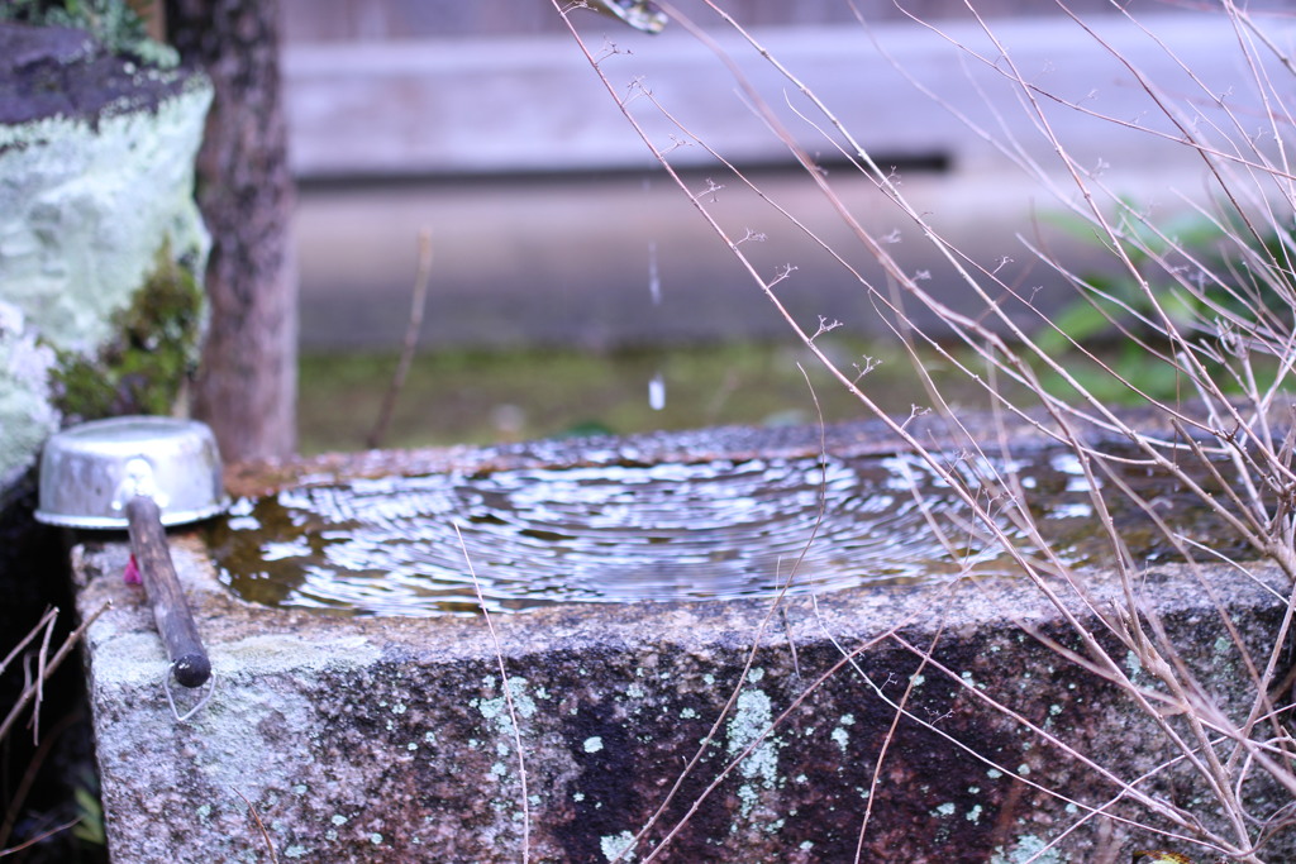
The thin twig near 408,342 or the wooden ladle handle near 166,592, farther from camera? thin twig
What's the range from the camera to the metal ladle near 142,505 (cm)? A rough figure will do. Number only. 113
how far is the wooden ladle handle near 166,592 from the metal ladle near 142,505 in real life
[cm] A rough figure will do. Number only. 11
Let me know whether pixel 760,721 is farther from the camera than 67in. no
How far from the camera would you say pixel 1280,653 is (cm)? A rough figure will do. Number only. 104
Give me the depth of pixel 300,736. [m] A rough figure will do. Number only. 1.01
